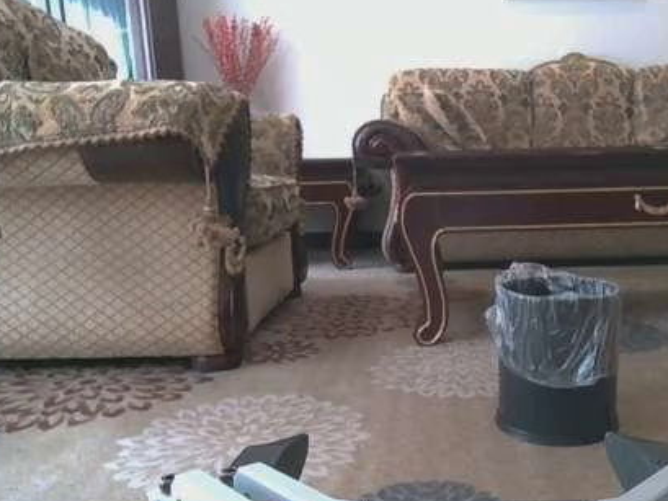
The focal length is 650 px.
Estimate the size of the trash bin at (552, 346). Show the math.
Physical span ≈ 32.6 cm
Edges: (552, 270), (552, 444)
Apparent span = 444 - 270 = 174 px
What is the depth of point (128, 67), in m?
3.139
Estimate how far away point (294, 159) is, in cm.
220.0
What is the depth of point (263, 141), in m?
2.191
